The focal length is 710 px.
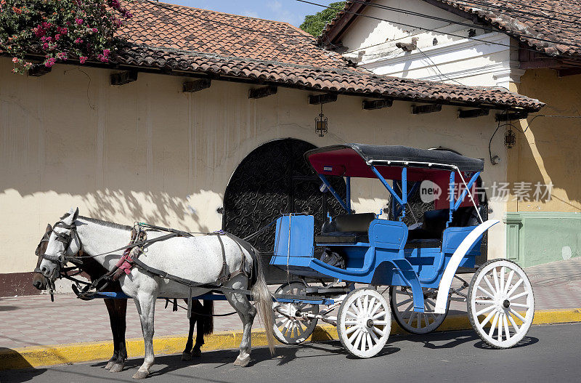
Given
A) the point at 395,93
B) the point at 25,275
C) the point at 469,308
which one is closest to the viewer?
the point at 469,308

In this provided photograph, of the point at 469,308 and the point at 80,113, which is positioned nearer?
the point at 469,308

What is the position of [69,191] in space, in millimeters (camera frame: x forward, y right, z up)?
(11297, -3523, 0)

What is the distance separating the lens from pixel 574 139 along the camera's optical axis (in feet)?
54.8

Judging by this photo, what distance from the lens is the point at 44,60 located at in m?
10.4

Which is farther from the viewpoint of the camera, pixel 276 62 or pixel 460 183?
pixel 276 62

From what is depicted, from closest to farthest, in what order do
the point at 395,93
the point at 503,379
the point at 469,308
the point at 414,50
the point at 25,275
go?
the point at 503,379 < the point at 469,308 < the point at 25,275 < the point at 395,93 < the point at 414,50

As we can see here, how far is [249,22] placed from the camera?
1661 cm

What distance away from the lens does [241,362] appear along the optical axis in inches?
265

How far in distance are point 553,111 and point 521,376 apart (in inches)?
447

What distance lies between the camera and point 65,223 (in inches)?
243

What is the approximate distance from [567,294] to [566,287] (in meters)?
0.98

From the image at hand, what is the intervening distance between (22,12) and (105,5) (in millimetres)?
1515

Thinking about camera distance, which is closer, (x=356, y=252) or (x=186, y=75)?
(x=356, y=252)

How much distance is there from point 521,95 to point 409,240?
8131 mm

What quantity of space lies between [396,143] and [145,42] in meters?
5.44

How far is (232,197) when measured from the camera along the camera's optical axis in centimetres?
1284

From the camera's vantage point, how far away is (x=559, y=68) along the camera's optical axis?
1612cm

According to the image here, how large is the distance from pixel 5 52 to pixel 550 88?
1178cm

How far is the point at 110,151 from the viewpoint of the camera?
38.3 feet

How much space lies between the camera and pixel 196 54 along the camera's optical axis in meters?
12.7

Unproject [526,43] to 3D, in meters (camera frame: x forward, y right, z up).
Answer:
(14.84, 4.93, 3.10)

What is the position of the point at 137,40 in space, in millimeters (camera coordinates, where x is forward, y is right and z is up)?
(13141, -2833, 2799)
